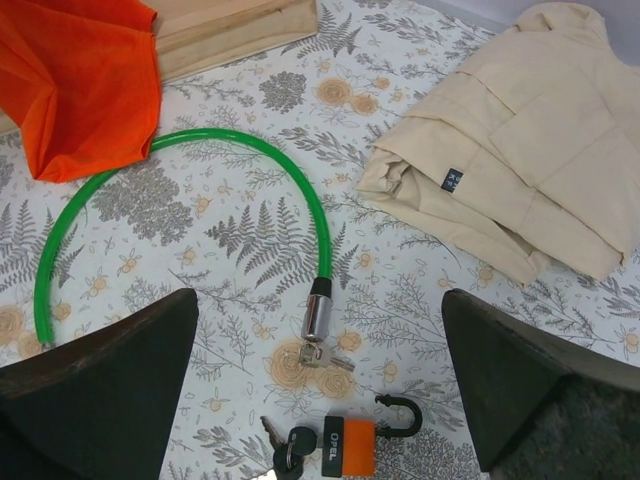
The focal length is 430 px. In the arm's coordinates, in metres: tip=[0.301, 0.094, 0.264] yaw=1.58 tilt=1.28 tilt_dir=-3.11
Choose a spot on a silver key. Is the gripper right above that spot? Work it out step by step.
Silver key: at (316, 355)
Where the gripper would land: (339, 379)
Gap right in the picture ≈ -0.020 m
Gap up in the picture ≈ 0.020 m
Picture right, in the arm's axes = (cos(yaw), sin(yaw)) = (cos(1.58), sin(1.58)) = (-0.009, 1.000)
Picture up, in the arm's axes = (-sin(yaw), cos(yaw)) = (-1.000, -0.009)
Move = gap right × picture right + gap up × picture up = -0.020 × (-0.009, 1.000) + 0.020 × (-1.000, -0.009) = (-0.020, -0.020) m
Goal = tip + move = (0.301, 0.094) + (-0.020, -0.020) = (0.281, 0.074) m
Length of the move = √((-0.020)² + (-0.020)²) = 0.028 m
Lined up (within 0.02 m)? 0.028 ≥ 0.02, so no
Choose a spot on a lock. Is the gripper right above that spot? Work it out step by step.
Lock: at (351, 434)
Where the gripper would land: (339, 379)
Gap right in the picture ≈ 0.010 m
Gap up in the picture ≈ -0.045 m
Picture right, in the arm's axes = (cos(yaw), sin(yaw)) = (cos(1.58), sin(1.58)) = (-0.009, 1.000)
Picture up, in the arm's axes = (-sin(yaw), cos(yaw)) = (-1.000, -0.009)
Move = gap right × picture right + gap up × picture up = 0.010 × (-0.009, 1.000) + (-0.045) × (-1.000, -0.009) = (0.045, 0.010) m
Goal = tip + move = (0.301, 0.094) + (0.045, 0.010) = (0.346, 0.104) m
Length of the move = √(0.045² + 0.010²) = 0.046 m
Lined up (within 0.02 m)? 0.046 ≥ 0.02, so no
